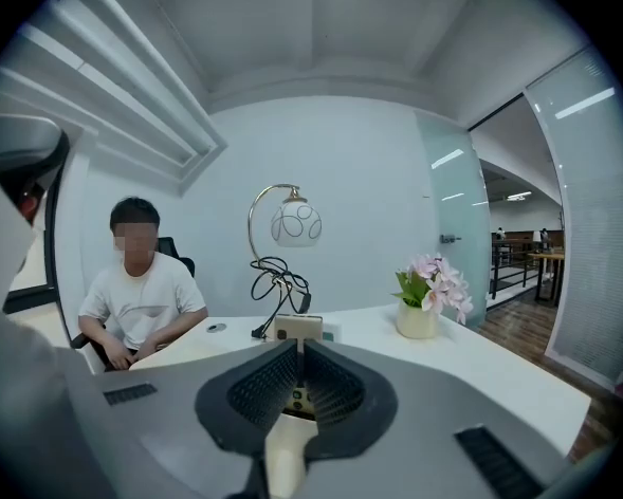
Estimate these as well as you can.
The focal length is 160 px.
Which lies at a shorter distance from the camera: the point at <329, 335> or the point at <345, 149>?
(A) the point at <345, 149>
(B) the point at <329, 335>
B
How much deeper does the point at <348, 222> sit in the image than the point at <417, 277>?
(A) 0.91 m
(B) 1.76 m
A
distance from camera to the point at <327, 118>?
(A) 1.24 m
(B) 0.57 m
A
